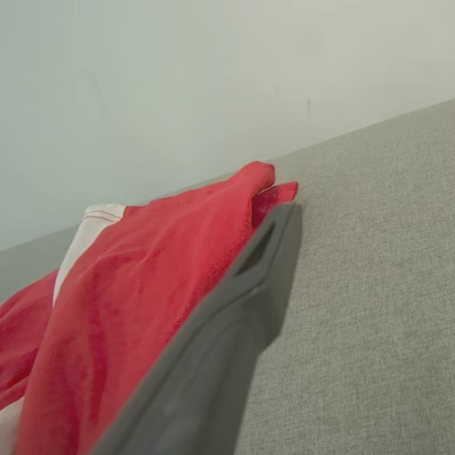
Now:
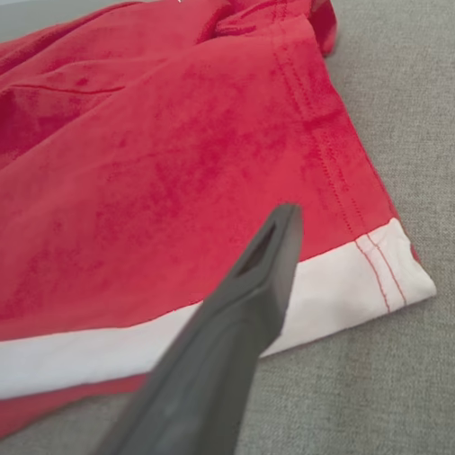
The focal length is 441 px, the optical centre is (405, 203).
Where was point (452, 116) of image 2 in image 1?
[391, 261]
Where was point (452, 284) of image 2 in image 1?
[417, 397]
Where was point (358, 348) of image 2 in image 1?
out of view
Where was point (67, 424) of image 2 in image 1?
out of view
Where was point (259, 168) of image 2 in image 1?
hidden
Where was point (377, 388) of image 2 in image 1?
out of view
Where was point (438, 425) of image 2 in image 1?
out of view
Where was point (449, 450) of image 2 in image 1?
out of view
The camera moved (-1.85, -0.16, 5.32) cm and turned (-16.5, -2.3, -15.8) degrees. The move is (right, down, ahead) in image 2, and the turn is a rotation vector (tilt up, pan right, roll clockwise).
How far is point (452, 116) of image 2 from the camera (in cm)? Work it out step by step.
Same point in image 1: (391, 261)
Lens distortion: small
With the camera's turn undone = (391, 261) rotated by (16.5, 2.3, 15.8) degrees = (411, 131)
Disparity in x = 411 - 452 = -41 px
Pixels from centre = 411 - 405 = 6 px
Depth = (focal length × move right - pixels from centre × move ahead) / disparity = (441 × (-1.85) - 6 × 5.32) / (-41) = (-815.85 - 31.92) / (-41) = -847.77 / (-41) = 20.7 cm
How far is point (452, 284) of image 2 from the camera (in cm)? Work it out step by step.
Same point in image 1: (417, 397)
Lens distortion: small
With the camera's turn undone = (417, 397) rotated by (16.5, 2.3, 15.8) degrees = (400, 259)
Disparity in x = 400 - 452 = -52 px
Pixels from centre = 400 - 405 = -5 px
Depth = (focal length × move right - pixels from centre × move ahead) / disparity = (441 × (-1.85) - (-5) × 5.32) / (-52) = (-815.85 - (-26.6)) / (-52) = -789.25 / (-52) = 15.2 cm
